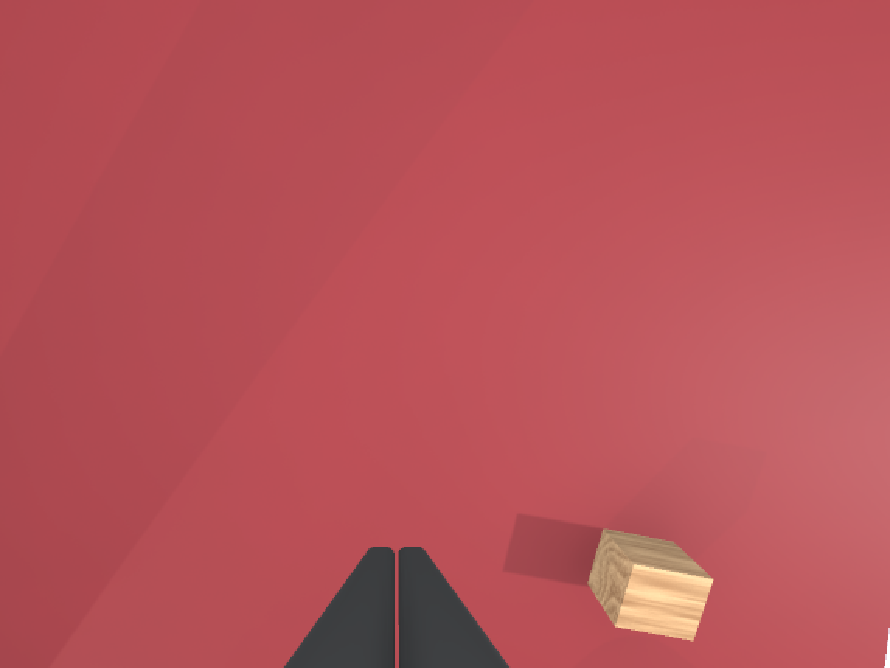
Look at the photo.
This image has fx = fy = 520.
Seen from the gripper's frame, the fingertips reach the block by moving 10.2 cm to the right, 6.6 cm down and 9.8 cm forward.
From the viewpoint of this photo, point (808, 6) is 20.2 cm away.
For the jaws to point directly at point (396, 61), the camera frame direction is up.
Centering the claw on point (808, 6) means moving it 15.9 cm to the right and 15.9 cm up.
